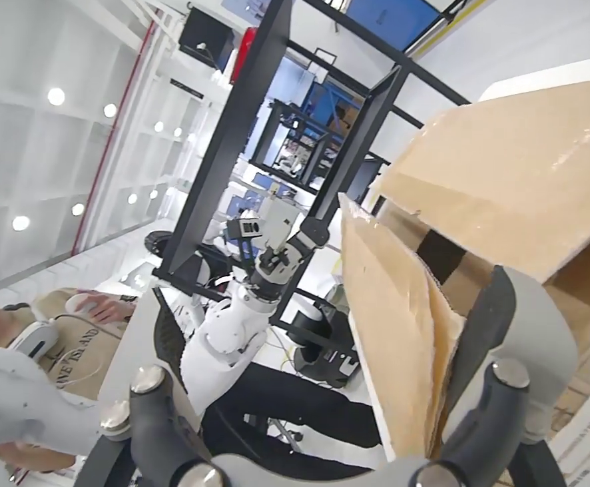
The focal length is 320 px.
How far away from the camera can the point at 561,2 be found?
150.0 centimetres

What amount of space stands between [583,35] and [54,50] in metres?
5.088

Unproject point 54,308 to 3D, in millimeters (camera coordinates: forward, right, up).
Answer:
(913, -647, -181)

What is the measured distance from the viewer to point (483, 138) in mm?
227

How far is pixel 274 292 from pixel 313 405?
60.9 centimetres

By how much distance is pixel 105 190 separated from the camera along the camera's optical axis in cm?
531.4

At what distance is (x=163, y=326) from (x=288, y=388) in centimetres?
95.8

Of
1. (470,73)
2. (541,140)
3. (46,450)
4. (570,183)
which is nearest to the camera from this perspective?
(570,183)

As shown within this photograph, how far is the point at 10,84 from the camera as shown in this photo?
3728 mm

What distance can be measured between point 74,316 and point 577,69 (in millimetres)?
1137

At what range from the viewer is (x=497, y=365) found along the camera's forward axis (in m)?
0.067

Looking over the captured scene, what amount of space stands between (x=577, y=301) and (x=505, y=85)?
597mm

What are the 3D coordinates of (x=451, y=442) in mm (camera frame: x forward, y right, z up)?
(61, 32, -42)

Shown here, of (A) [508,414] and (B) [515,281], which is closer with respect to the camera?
(A) [508,414]

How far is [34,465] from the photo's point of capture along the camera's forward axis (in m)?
0.604

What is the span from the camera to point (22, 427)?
1.644ft

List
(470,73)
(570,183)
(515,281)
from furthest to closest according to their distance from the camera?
1. (470,73)
2. (570,183)
3. (515,281)

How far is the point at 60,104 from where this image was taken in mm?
4365

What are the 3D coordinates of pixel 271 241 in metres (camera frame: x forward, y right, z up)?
(0.519, -0.041, -0.004)

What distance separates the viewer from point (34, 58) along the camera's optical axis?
3.828 meters

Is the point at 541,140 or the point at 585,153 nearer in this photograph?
the point at 585,153

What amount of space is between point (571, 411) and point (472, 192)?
0.416ft
